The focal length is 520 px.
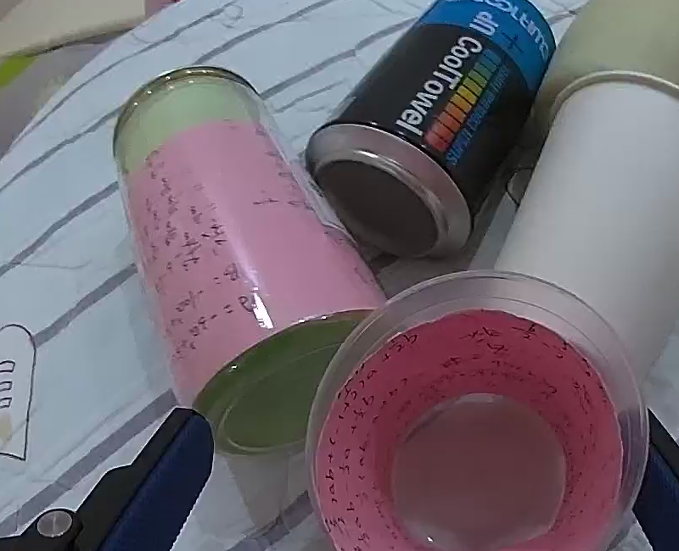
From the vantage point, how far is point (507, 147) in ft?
0.576

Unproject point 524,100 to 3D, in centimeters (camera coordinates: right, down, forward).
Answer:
(6.8, -6.6, 18.1)

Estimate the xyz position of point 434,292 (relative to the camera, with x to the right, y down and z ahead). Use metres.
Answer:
(0.020, 0.004, 0.109)

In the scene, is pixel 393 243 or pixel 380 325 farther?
pixel 393 243

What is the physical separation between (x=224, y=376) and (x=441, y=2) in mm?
169

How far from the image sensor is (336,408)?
100 millimetres

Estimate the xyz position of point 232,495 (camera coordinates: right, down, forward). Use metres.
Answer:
(-0.036, 0.070, 0.156)

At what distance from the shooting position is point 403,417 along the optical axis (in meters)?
0.133

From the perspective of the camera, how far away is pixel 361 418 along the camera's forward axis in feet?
0.354

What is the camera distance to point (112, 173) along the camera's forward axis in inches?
10.19

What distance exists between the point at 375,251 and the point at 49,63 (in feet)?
3.632

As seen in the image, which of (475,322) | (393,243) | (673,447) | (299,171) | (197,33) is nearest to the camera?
(673,447)

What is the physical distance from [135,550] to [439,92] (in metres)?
0.150

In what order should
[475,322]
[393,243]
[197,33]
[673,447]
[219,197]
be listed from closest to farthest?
[673,447] → [475,322] → [219,197] → [393,243] → [197,33]

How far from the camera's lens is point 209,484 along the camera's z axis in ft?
0.522

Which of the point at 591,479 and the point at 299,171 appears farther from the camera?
the point at 299,171

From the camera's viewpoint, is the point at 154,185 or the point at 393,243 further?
the point at 393,243

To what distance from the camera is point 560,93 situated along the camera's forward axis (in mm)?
162

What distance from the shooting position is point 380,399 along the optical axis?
0.375 feet

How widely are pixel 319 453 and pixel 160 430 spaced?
35 millimetres

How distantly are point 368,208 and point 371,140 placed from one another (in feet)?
0.092

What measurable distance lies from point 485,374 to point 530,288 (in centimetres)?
3.2

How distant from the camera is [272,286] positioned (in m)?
0.123
